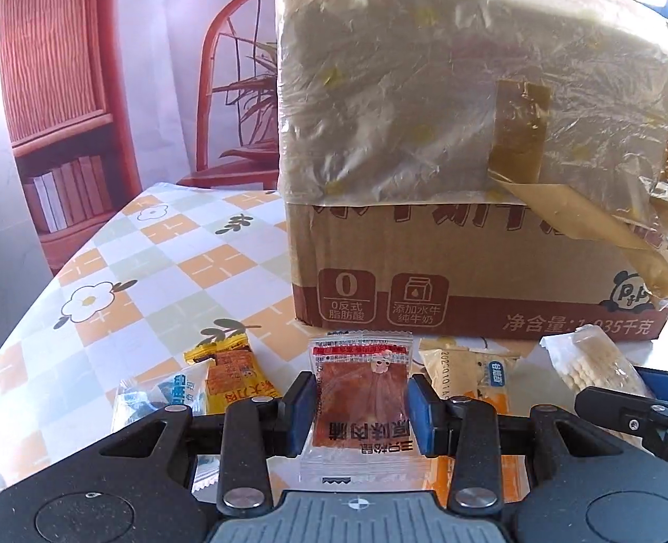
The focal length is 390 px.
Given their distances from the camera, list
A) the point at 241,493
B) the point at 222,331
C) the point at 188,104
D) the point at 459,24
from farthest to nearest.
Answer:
the point at 188,104 > the point at 222,331 > the point at 459,24 > the point at 241,493

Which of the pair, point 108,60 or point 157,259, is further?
point 108,60

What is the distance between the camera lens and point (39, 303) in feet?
0.983

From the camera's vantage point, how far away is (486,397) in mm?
180

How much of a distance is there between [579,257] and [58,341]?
38.2 centimetres

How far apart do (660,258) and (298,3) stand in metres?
0.212

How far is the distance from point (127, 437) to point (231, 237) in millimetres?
317

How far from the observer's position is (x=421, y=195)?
0.198m

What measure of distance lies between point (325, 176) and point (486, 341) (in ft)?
0.505

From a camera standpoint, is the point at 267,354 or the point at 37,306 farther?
the point at 37,306

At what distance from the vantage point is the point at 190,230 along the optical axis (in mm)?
401

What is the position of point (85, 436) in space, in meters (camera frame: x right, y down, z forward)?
(-0.153, 0.097, 0.188)

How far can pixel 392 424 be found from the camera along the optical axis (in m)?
0.140

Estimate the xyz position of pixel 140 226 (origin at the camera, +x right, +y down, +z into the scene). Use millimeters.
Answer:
(-226, -54, 418)

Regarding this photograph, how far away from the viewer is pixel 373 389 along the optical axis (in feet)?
0.469

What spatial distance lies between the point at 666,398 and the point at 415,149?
0.654 ft

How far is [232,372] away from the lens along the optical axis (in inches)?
8.60

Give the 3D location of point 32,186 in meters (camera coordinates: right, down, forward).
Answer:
(-0.490, -0.143, 0.489)

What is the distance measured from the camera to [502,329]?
0.246 metres

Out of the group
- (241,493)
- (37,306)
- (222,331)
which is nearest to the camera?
(241,493)

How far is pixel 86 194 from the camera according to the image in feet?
1.783

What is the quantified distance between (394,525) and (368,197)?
0.172 metres

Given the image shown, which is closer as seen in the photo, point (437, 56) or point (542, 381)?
point (437, 56)
